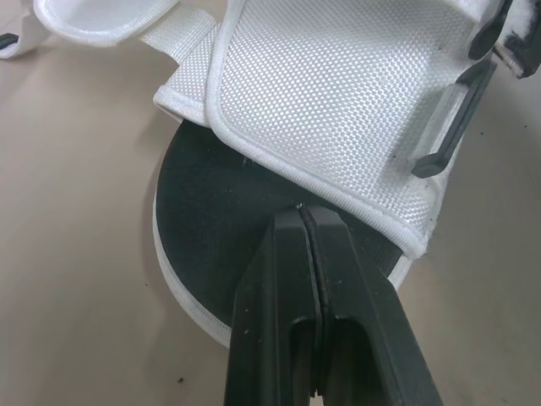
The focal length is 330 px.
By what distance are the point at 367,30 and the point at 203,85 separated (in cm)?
5.7

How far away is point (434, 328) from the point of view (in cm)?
10.0

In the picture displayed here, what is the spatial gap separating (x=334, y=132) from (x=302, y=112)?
0.012 meters

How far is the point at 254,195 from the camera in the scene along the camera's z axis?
10.2 centimetres

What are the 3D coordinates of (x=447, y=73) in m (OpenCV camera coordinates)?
(0.055, -0.040, 0.102)

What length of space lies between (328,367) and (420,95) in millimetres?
84

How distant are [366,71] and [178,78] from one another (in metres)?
0.065

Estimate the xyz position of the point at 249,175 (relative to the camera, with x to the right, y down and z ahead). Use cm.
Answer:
(-0.7, -0.8, 10.3)

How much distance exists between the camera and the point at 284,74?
4.22 inches

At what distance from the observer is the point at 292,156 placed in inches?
3.80

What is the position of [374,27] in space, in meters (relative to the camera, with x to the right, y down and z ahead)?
(0.034, -0.057, 0.107)

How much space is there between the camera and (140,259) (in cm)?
12.2

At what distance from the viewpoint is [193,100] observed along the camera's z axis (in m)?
0.112

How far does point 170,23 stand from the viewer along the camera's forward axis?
129 mm

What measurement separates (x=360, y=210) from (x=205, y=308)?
0.051 meters

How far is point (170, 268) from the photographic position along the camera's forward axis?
0.100 m

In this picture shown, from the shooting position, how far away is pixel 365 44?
10.9 cm
